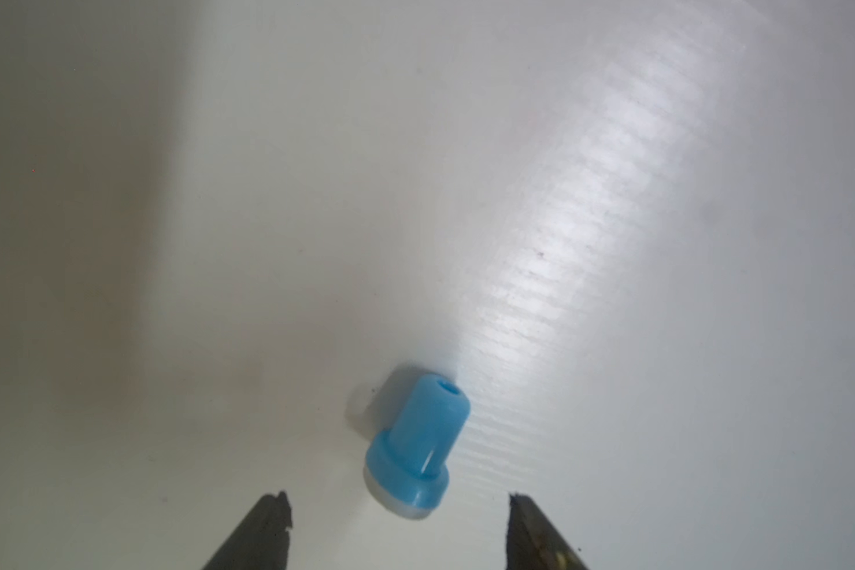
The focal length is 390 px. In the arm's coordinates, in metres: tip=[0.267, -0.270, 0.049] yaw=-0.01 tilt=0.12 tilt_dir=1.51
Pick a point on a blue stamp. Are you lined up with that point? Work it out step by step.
Blue stamp: pixel (416, 436)
Where the gripper would land: (395, 465)
Error right in the image ≈ 0.006 m
Error up in the image ≈ 0.007 m
Image right, in the arm's axes = (cos(yaw), sin(yaw)) = (cos(-0.01), sin(-0.01)) = (1.000, -0.010)
Image up, in the arm's axes = (-sin(yaw), cos(yaw)) = (0.010, 1.000)
Move = error right * image right + error up * image up = 0.006 * (1.000, -0.010) + 0.007 * (0.010, 1.000) = (0.006, 0.007) m
Goal = tip + move = (0.267, -0.270) + (0.006, 0.007) = (0.273, -0.263) m
Length of the move = sqrt(0.006^2 + 0.007^2) = 0.009 m
Lined up (within 0.02 m)? 0.009 < 0.02, so yes
